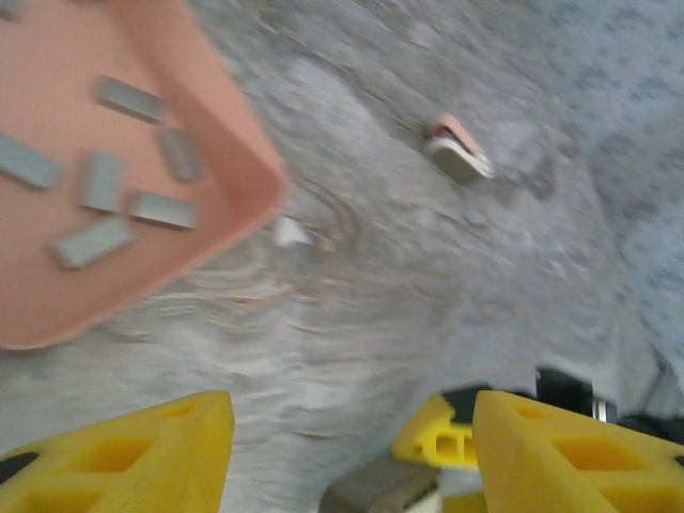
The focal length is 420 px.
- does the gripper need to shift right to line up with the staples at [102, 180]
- no
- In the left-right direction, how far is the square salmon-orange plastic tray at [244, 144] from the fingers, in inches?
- 2.0 in left
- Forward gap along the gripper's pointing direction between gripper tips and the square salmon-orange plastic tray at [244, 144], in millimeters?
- 134 mm
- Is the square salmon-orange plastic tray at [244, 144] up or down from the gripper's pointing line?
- up
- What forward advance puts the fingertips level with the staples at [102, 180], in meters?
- 0.104 m
